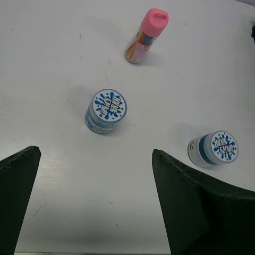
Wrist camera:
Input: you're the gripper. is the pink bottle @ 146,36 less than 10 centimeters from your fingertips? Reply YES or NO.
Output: NO
